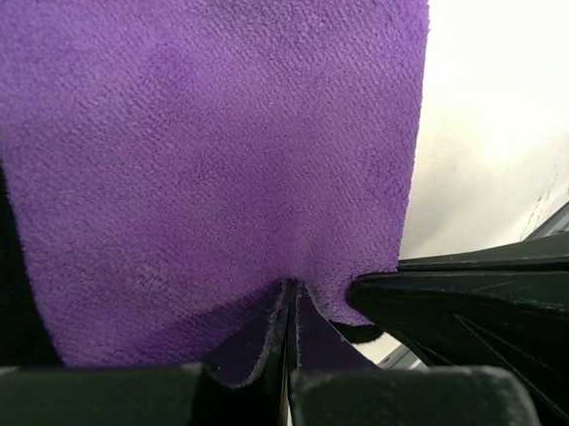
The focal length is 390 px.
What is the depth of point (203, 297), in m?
0.122
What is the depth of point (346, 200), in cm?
13.2
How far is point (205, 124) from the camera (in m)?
0.110
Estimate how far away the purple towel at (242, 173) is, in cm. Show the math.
Real size ≈ 11.1 cm
Edge pixels: (4, 173), (411, 173)
Apparent size = 411 − 4 = 407 px
Distance from the camera = focal length × real size / apparent size = 390 × 11.1 / 407 = 10.6 cm
